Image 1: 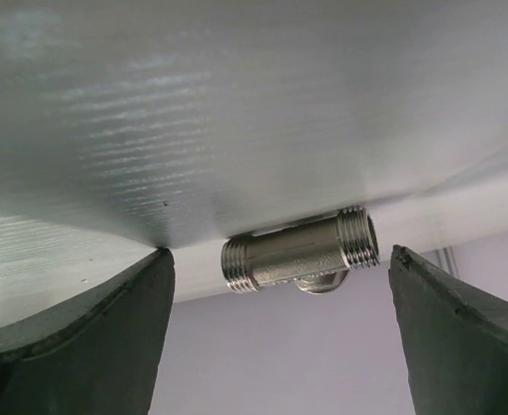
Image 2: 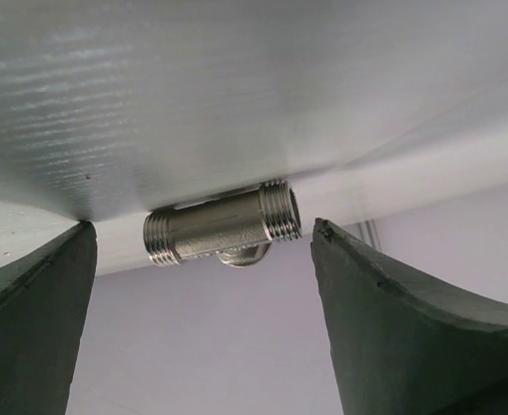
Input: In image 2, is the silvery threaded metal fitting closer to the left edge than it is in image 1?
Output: Yes
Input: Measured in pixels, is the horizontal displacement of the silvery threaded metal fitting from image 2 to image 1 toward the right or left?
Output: Right
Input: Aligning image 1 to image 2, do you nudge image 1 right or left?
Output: Left
